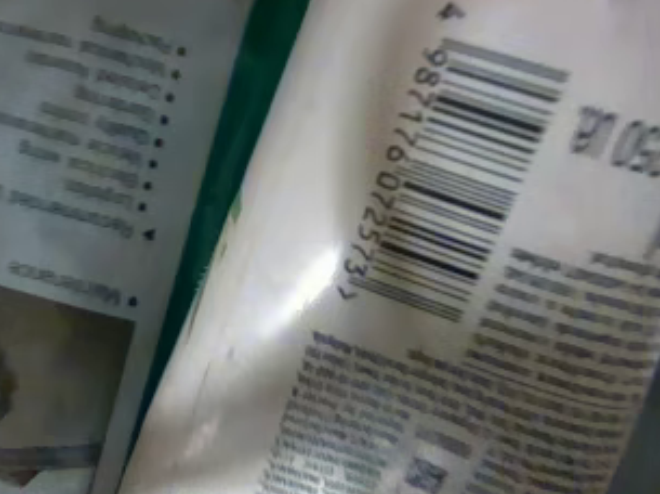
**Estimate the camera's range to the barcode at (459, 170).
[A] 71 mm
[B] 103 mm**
A

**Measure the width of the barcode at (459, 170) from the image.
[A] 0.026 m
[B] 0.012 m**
B

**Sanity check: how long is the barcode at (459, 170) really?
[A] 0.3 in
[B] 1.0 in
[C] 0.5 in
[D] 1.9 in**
B

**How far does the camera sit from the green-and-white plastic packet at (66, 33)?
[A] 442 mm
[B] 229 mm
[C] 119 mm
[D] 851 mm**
C

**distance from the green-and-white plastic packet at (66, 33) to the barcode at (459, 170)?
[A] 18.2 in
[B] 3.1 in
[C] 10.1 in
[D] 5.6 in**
B

